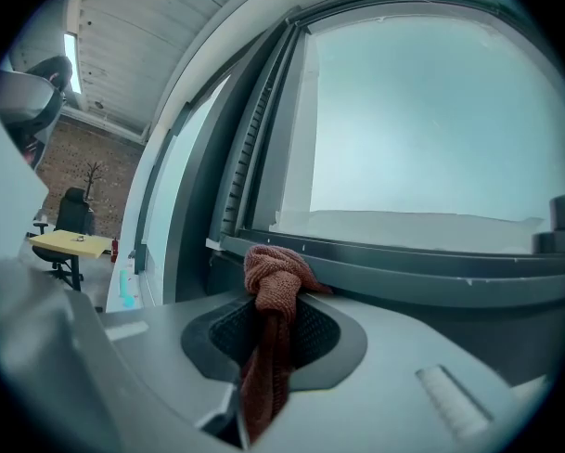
The scene depth at pixel column 165, row 222 is 69.0 cm.
The distance from the camera to pixel column 173, row 258 is 15.0 cm.
Pixel column 395, row 173 is at a depth of 12.8 cm.
Between pixel column 338, row 174 and pixel column 285, row 130, the more distant from the lens is pixel column 285, row 130.
Between pixel column 173, row 258 and pixel column 165, row 222, the distance is 78.1 cm.
The depth of pixel column 160, row 168 is 121.3 cm.
Pixel column 299, row 192 has a depth from the camera of 19.8 cm.
The distance from pixel column 338, row 174 to pixel column 285, row 130 is 11.8 cm.
